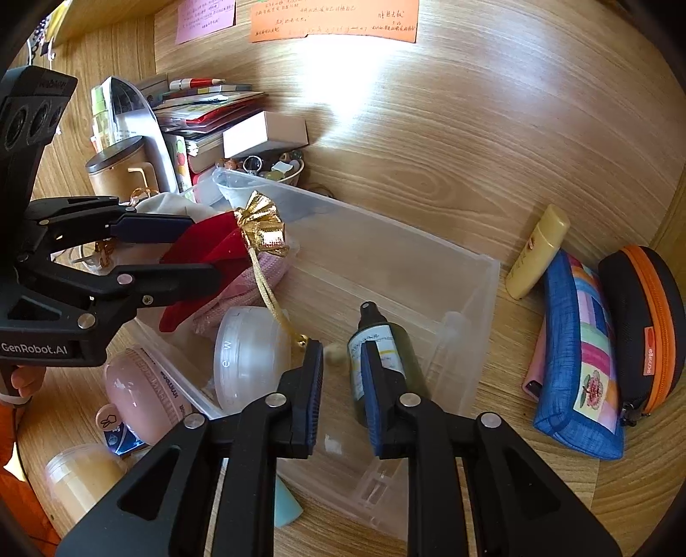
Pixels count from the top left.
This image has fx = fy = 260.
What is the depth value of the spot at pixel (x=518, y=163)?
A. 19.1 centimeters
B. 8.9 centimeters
A. 19.1 centimeters
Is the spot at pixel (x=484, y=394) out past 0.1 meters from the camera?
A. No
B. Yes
B. Yes
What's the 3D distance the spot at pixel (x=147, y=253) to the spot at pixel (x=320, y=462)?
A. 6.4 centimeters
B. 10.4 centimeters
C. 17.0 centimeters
C. 17.0 centimeters
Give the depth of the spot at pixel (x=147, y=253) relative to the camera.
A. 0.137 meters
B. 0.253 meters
A. 0.137 meters
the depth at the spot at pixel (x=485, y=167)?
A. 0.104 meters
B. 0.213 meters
B. 0.213 meters
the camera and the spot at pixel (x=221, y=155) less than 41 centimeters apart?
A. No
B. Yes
B. Yes
